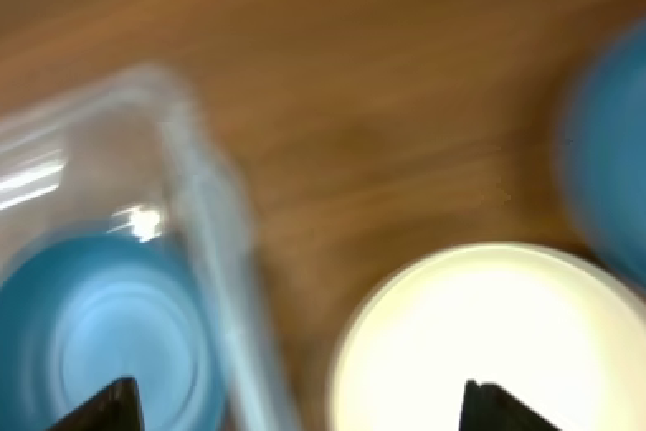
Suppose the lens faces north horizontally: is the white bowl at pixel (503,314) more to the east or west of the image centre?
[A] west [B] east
B
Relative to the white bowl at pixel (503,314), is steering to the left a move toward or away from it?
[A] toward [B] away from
B
